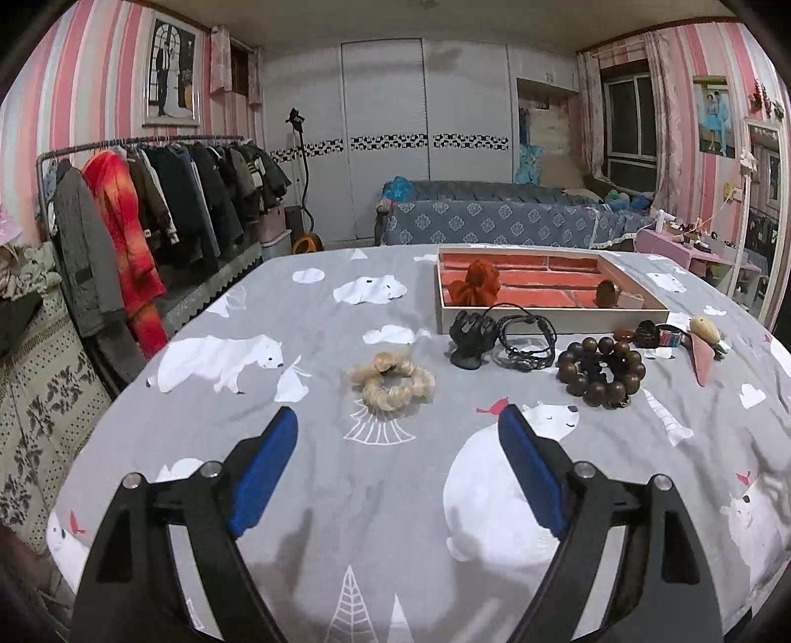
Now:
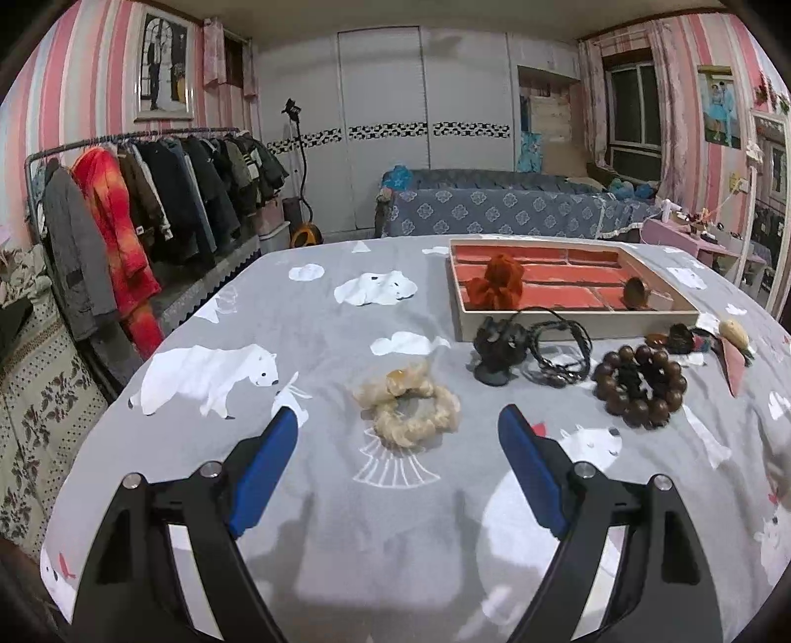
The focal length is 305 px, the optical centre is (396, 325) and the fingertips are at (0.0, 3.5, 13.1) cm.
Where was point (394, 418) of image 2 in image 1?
[379, 389]
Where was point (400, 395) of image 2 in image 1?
[384, 371]
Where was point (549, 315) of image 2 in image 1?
[517, 310]
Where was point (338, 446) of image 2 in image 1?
[332, 413]
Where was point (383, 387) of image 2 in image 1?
[371, 364]
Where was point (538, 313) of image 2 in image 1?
[507, 308]
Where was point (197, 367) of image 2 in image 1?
[210, 354]
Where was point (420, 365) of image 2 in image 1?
[403, 350]
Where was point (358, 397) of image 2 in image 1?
[350, 374]
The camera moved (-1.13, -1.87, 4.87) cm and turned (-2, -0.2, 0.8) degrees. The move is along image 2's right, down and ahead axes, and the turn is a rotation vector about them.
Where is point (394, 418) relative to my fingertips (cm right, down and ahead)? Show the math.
In image 1: (379, 389)
Lens distortion: small
Corrected for the turn = (379, 389) rotated by (2, 0.2, -0.8) degrees = (381, 378)
Shift in y = 378 − 418 = -40 px
Pixels from centre = 378 − 325 = 53 px
Depth = (focal length × move down − pixels from centre × move ahead) / shift = (305 × (-1.87) − 53 × 4.87) / (-40) = (-570.35 − 258.11) / (-40) = -828.46 / (-40) = 20.7 cm
Right of the camera ≈ -0.2 cm
Down from the camera ≈ 6.5 cm
From the fingertips = (right, down, depth) − fingertips = (-0.2, 6.5, 20.7) − (0.0, 3.5, 13.1) = (-0.2, 3.0, 7.6) cm
Between the fingers? no
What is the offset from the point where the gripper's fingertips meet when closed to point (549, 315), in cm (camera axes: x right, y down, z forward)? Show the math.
In image 1: (517, 310)
Lens distortion: too large to triangulate
Estimated depth ≈ 26.9 cm
Right of the camera ≈ 14.8 cm
Down from the camera ≈ -0.9 cm
From the fingertips = (right, down, depth) − fingertips = (14.8, -0.9, 26.9) − (0.0, 3.5, 13.1) = (14.8, -4.4, 13.8) cm
Between the fingers? no
